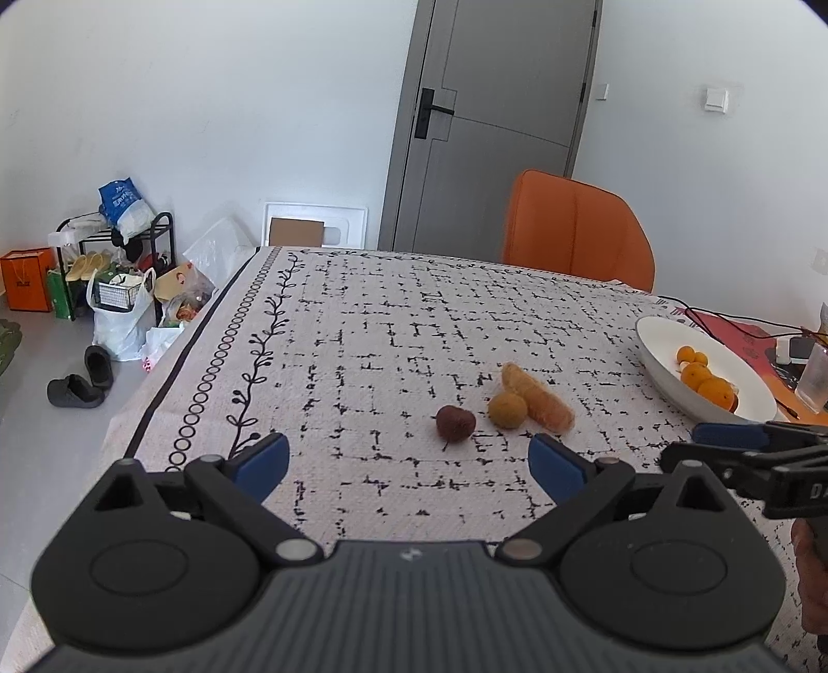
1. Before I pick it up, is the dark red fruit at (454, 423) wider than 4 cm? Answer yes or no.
no
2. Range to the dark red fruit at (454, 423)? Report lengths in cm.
approximately 23.7 cm
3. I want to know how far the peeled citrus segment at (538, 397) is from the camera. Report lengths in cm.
approximately 25.7 cm
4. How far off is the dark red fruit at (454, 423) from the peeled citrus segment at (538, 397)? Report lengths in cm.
approximately 6.7 cm
